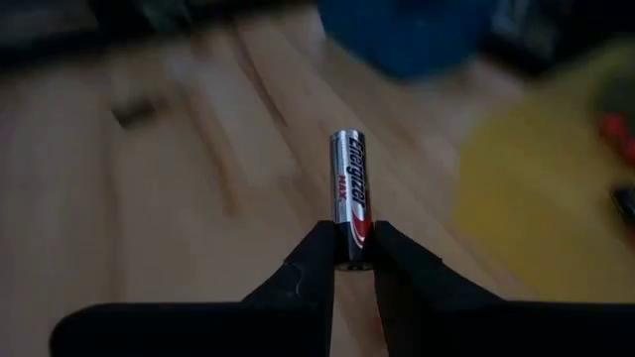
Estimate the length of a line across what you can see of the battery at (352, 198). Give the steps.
Physical size ≈ 1.2 cm
Edge pixels: (332, 200), (369, 198)
Size in the image = √((369 - 332)² + (200 - 198)²) = 37 px
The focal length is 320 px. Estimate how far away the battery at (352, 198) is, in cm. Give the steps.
Distance from the camera = focal length · physical size / size in the image = 320 · 1.2 / 37 = 10.4 cm
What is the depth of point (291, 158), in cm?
25.5
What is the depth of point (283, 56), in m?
0.370
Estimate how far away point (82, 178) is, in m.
0.251
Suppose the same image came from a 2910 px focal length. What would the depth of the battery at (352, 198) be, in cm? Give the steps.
Distance from the camera = focal length · physical size / size in the image = 2910 · 1.2 / 37 = 94.4 cm
